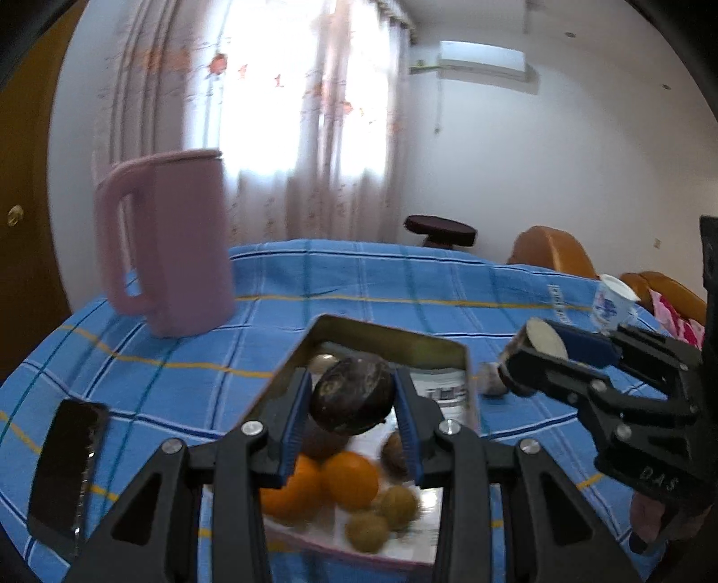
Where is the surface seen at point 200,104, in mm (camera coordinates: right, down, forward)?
(-533, -714, 660)

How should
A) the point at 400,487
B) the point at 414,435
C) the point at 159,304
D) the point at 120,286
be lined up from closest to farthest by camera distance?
1. the point at 414,435
2. the point at 400,487
3. the point at 120,286
4. the point at 159,304

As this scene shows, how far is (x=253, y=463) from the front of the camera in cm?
6.6

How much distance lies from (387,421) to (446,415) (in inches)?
2.00

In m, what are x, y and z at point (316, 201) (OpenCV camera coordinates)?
(-0.182, -0.554, 1.356)

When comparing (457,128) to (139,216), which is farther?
(457,128)

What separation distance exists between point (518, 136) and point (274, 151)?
215.0 centimetres

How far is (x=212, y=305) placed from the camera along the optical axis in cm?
30.1

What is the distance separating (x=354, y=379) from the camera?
10.5 cm

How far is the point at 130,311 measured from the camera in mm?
219

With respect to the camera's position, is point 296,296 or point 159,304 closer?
point 159,304

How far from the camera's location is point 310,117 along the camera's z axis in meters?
1.113

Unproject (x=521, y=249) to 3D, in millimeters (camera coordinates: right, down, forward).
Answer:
(1264, -425, 1723)

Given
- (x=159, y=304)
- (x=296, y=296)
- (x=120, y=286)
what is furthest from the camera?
(x=296, y=296)

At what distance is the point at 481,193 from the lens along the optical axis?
7.145 ft

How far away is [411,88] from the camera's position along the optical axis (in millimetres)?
1978

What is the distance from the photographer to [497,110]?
1749 mm

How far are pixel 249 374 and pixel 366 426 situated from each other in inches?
7.02

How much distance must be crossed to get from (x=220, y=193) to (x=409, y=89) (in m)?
2.656

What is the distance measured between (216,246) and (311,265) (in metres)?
0.153

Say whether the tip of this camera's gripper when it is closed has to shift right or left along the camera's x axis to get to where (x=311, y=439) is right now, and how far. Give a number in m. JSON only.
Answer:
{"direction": "left", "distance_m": 0.024}

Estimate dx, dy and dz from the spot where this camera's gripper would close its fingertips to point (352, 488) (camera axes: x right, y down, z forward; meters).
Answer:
(0.001, 0.070, 0.003)

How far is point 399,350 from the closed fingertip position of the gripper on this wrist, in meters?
0.145

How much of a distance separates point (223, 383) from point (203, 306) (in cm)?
11.2

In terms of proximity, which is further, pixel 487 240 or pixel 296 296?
pixel 487 240

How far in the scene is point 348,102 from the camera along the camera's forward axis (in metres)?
1.368

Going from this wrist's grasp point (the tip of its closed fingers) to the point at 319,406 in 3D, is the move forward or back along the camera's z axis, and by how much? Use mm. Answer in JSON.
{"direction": "back", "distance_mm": 28}
